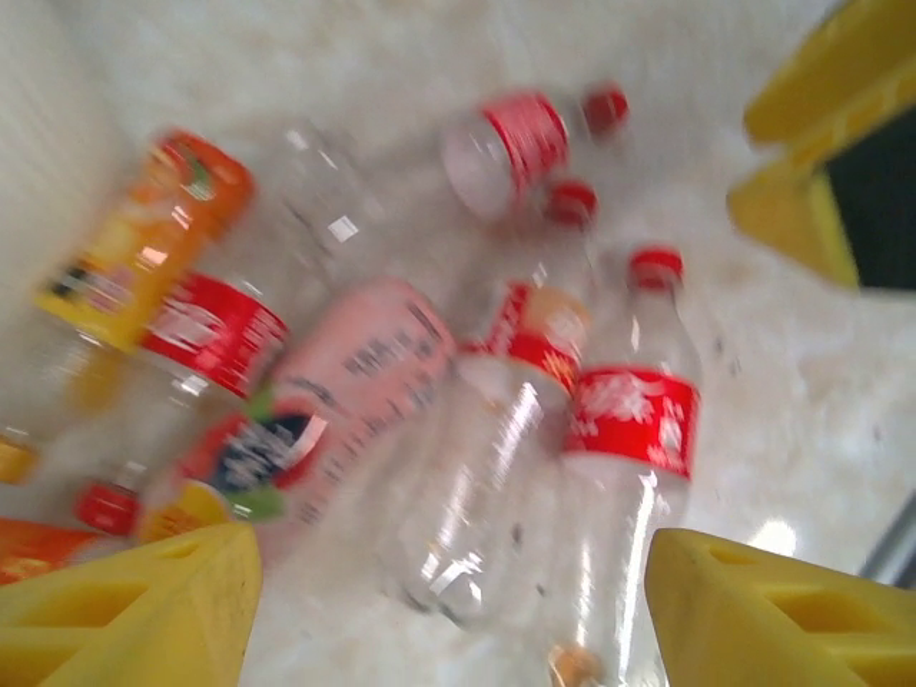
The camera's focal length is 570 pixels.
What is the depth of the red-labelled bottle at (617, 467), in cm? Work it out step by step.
Physical span ≈ 6.3 cm
Opposite edges: (559, 460), (689, 476)
Apparent span = √((689 - 559)² + (476 - 460)²) = 131 px
Distance = focal length · physical span / apparent span = 570 · 6.3 / 131 = 27.4 cm
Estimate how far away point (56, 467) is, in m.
0.300
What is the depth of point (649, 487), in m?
0.282
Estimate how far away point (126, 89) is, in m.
0.401
